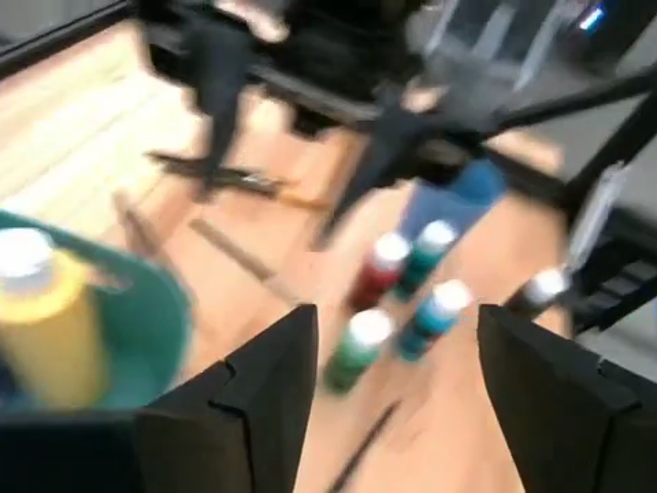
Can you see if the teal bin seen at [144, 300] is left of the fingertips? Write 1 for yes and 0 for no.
1

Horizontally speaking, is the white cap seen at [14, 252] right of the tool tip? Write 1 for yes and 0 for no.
0

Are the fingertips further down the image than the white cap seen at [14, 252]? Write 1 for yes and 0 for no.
1

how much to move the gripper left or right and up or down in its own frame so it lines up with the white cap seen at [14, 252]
left: 7.3 in / down: 0.8 in

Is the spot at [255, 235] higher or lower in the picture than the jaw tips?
higher

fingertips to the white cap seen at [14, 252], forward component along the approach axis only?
4.3 in

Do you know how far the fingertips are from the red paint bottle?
11.2 in

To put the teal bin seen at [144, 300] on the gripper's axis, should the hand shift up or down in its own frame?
down

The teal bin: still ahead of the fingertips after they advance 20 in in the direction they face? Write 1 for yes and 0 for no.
0

